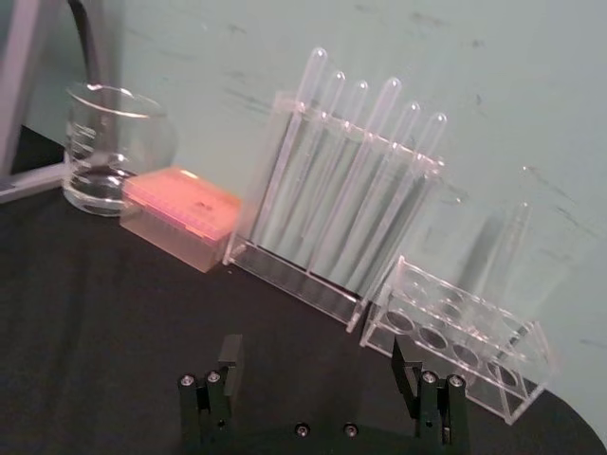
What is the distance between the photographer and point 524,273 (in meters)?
0.373

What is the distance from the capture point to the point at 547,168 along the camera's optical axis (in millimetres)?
334

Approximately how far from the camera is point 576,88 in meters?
0.307

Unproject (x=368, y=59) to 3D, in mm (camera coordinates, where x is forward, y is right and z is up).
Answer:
(351, 64, 160)

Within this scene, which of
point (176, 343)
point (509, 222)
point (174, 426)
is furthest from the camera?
point (509, 222)

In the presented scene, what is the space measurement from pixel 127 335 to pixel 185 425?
183 millimetres

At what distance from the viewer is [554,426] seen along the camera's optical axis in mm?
359

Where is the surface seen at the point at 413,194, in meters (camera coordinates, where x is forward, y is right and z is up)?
(0.375, 0.114, 0.033)

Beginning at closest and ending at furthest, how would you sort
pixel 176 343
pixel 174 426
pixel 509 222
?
pixel 174 426, pixel 176 343, pixel 509 222

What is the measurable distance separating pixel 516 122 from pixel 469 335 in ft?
0.638

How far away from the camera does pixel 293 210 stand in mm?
428

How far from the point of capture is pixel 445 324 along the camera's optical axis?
36.0 cm

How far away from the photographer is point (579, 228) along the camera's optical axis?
0.343 meters

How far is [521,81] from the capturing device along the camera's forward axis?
12.51 inches

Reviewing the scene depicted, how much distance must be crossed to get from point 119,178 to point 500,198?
382 millimetres

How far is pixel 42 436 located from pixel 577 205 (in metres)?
0.439

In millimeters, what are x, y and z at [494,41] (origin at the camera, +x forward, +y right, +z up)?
(314, 165, 159)

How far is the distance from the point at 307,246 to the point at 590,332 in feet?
0.994

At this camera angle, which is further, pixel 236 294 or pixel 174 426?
pixel 236 294

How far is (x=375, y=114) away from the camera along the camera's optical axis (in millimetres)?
357

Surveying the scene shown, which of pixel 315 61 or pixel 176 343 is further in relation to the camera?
pixel 315 61

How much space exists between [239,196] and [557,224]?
1.089ft
